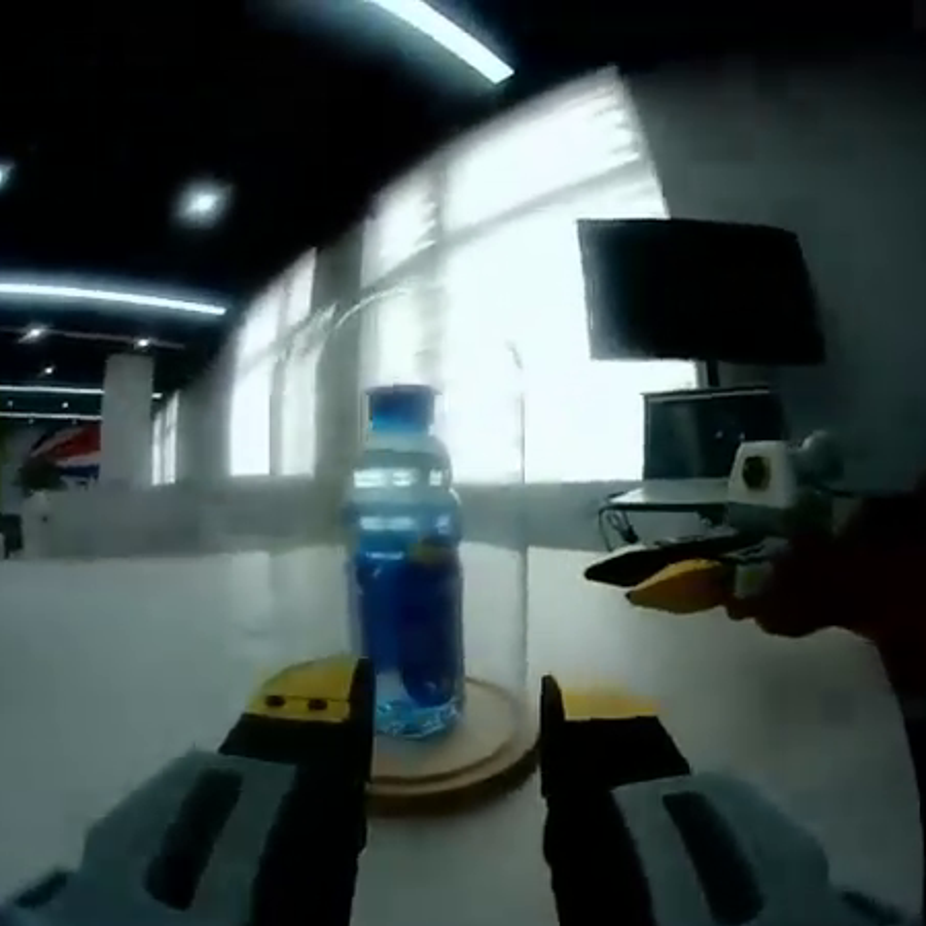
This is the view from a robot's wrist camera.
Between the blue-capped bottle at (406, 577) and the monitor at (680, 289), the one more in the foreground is the blue-capped bottle.
